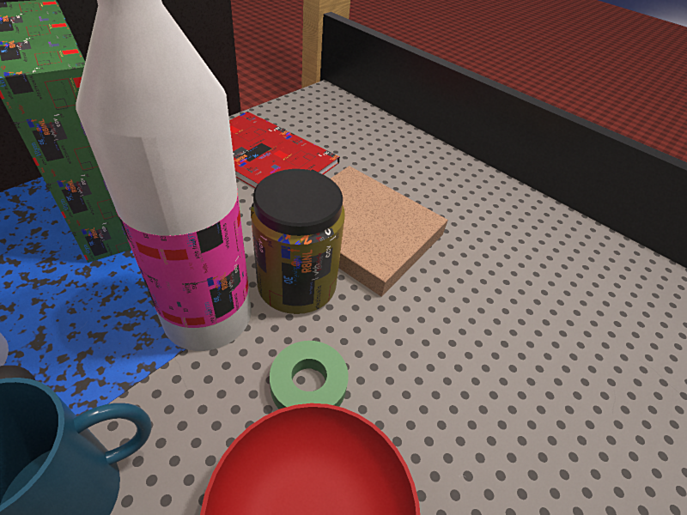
i need the depth for pixel [404, 466]
Measure in inches. Tell me briefly.
It's roughly 12.4 inches from the lens.
In terms of depth, which comes first from the camera: the box seen at [382, 231] or the jar seen at [297, 239]? Tell me briefly.
The jar sits closer.
Taking pixel [132, 511] as the closer one, how much farther is pixel [473, 200], in inches? Tell me briefly.
It's 11.5 inches farther away.
I need the actual distance from the jar seen at [297, 239] to the box seen at [382, 231], not the on-screen one. Measure in inches. Tell me briefly.
roughly 6.6 inches
Could you check which is nearer to the camera, the mug seen at [71, 459] or pixel [393, 246]? Tell me briefly.
The mug seen at [71, 459] is closer to the camera.
Which is further off, pixel [258, 377] or pixel [182, 105]? Tell me briefly.
The more distant is pixel [258, 377].
Quick one: depth of pixel [428, 444], in inches? Tell me briefly.
I'd say 14.5 inches.
